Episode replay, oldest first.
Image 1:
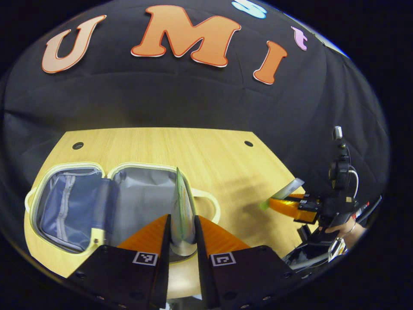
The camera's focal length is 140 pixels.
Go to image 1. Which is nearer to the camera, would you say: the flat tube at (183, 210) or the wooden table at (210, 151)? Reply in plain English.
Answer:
The flat tube is closest.
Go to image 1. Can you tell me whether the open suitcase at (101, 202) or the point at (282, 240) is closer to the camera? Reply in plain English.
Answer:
Closer: the open suitcase at (101, 202)
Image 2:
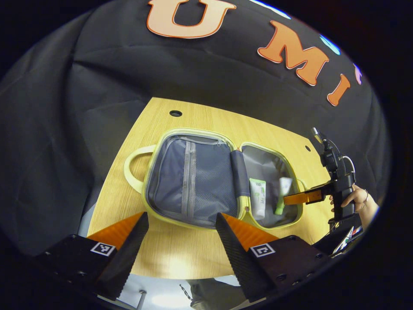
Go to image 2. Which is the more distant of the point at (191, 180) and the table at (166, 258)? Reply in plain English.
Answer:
That's the point at (191, 180).
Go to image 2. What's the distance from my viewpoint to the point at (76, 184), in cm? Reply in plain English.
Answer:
About 55.9 centimeters.
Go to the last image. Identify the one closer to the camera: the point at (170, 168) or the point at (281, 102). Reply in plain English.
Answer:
The point at (170, 168) is in front.
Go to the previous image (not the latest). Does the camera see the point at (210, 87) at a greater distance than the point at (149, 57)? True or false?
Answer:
true
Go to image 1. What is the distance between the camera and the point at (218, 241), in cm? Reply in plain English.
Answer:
Close to 9.1 centimeters.
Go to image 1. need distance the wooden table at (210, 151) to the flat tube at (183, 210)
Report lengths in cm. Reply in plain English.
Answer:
49.3 centimeters
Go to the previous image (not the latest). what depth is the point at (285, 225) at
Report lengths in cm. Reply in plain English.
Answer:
That's 36.8 centimeters.
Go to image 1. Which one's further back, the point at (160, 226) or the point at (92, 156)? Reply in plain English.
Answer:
The point at (92, 156) sits farther back.
